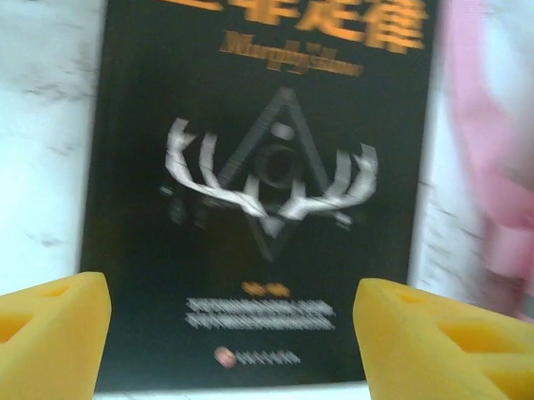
Along where the gripper points, the separation between its tips and the book at (263, 90) is 7.7 centimeters.
The gripper, to aim squarely at the book at (263, 90), must move in the image up.
For the fingers to line up with the book at (263, 90), the hand should shift 1.1 centimeters to the right.
